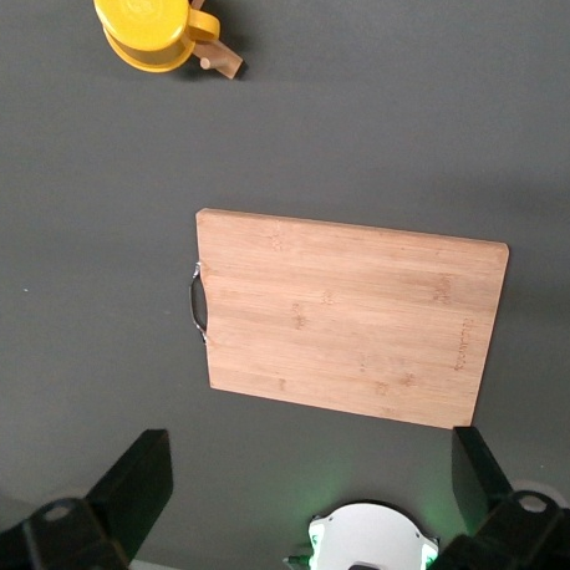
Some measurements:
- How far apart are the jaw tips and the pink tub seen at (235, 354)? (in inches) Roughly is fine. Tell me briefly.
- I can't find the pink tub in this picture.
